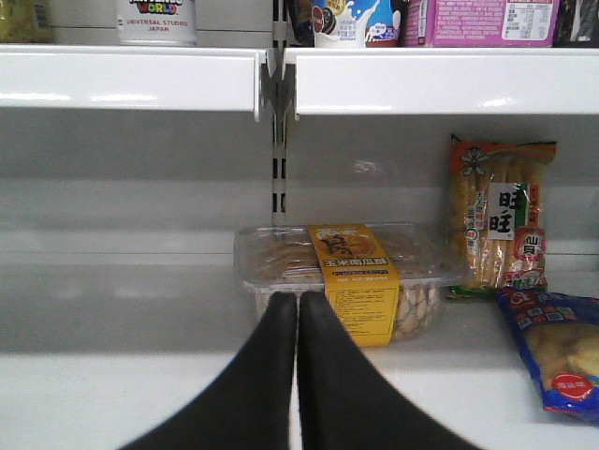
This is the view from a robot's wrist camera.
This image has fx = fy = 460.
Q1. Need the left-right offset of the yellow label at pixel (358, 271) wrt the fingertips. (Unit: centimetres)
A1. right: 6.1 cm

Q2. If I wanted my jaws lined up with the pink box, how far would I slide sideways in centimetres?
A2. right: 9.3 cm

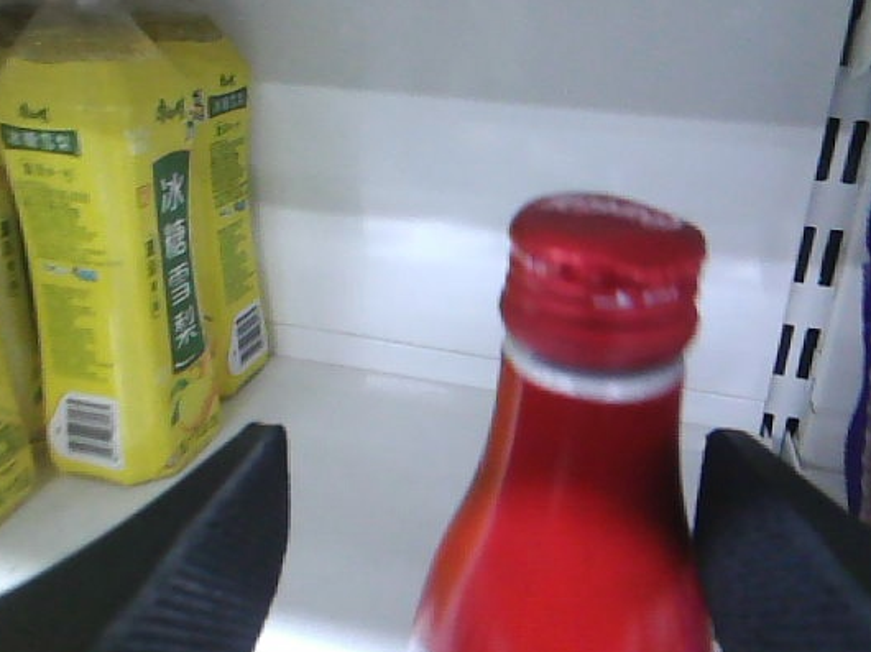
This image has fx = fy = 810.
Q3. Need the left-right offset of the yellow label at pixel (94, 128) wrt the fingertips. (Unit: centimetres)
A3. left: 14.1 cm

